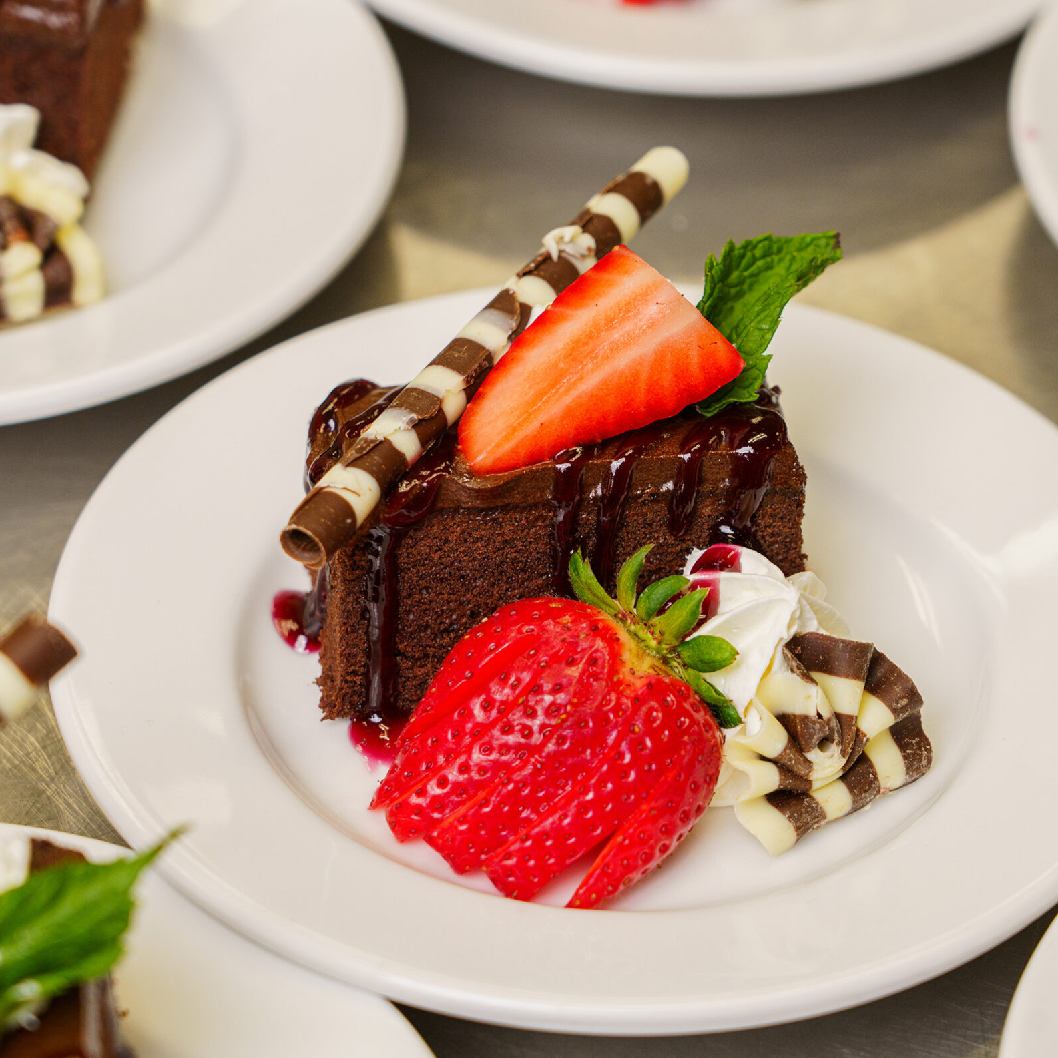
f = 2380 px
Q1. Measure the width of the chocolate cake slice seen at (531, 531) from the image. Measure in cm.
A1. 4.2

Q2. Planning a pinch grasp on the striped chocolate shaving seen at (472, 360): how wide is it, in cm?
A2. 0.7

Q3. Between the striped chocolate shaving seen at (472, 360) and the sliced strawberry seen at (595, 366), how far is it, in cm?
A3. 2.0

Q4. How long is the striped chocolate shaving seen at (472, 360), measured along its longest visible side, in cm?
A4. 9.0

